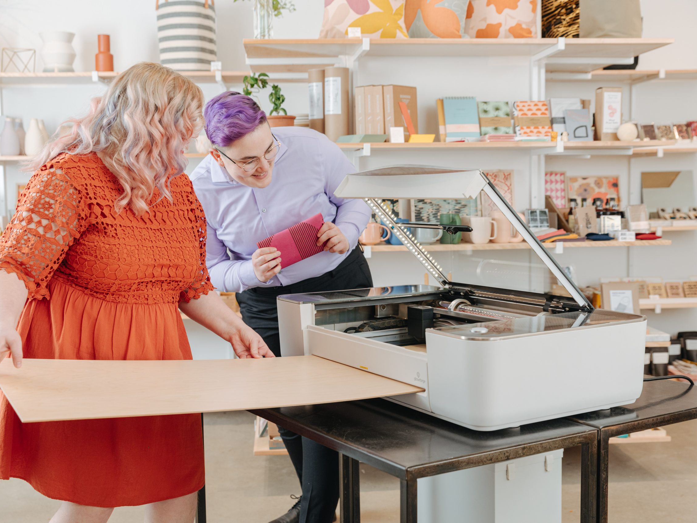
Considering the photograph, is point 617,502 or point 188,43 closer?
point 617,502

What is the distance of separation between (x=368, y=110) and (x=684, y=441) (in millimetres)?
2355

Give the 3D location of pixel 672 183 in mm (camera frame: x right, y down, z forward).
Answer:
(2044, -492, 4015)

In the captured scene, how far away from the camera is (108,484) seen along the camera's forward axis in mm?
1299

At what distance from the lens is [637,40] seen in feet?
10.3

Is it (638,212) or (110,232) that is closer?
(110,232)

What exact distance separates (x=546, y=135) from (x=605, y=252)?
1.18 meters

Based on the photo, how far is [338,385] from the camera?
1158mm

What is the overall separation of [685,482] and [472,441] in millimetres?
2288

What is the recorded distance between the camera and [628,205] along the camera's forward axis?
3.83 m

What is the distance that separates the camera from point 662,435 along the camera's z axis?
3.17 meters

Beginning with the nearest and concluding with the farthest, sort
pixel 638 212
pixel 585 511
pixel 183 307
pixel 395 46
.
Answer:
pixel 585 511, pixel 183 307, pixel 395 46, pixel 638 212

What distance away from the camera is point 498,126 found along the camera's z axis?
3.27 metres

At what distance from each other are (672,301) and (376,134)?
2.06 m

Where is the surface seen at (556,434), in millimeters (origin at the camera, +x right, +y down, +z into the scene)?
(355, 296, 1090)

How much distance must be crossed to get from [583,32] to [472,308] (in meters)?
2.38

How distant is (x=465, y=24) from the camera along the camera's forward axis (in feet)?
10.9

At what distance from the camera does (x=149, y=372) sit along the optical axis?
124 centimetres

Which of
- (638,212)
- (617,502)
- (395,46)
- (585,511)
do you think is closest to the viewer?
(585,511)

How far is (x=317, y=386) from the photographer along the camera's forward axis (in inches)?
45.5

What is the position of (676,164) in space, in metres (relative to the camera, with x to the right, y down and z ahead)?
(2.09, -0.62, 4.05)

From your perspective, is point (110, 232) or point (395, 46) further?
point (395, 46)

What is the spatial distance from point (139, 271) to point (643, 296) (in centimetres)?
331
